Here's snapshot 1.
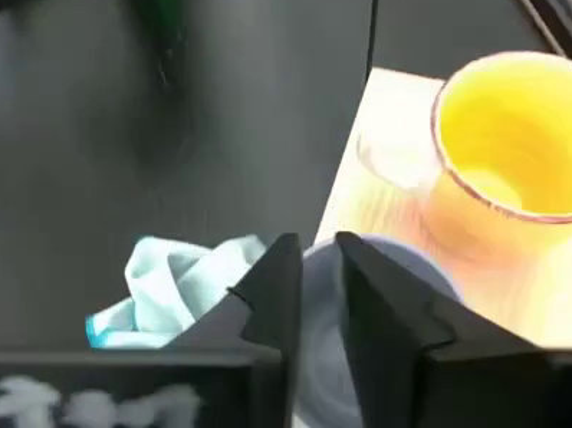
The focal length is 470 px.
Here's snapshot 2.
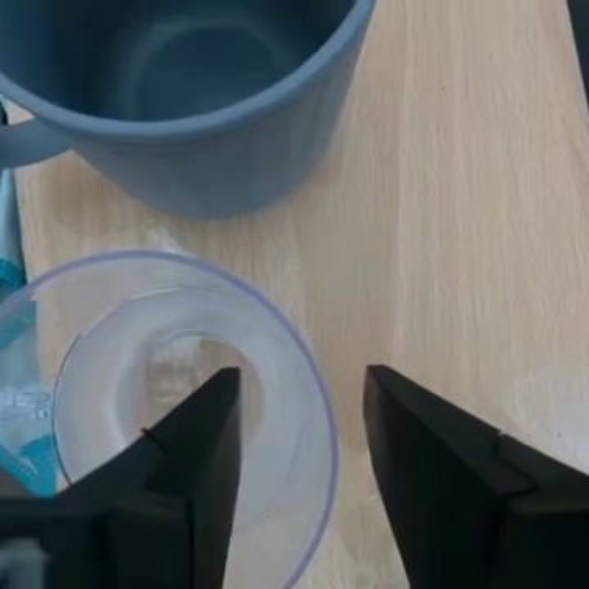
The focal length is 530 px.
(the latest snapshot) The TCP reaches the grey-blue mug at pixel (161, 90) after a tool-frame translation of 4 cm left, 6 cm up and 10 cm forward.
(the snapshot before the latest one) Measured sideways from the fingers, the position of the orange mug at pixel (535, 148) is 13 cm right.
